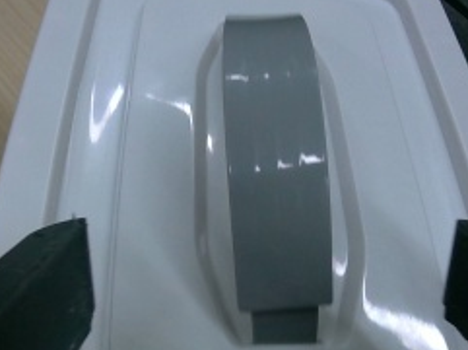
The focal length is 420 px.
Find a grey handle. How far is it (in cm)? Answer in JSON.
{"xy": [274, 185], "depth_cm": 10.6}
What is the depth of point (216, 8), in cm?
18.3
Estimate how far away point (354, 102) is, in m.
0.162
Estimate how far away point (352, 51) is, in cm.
17.6
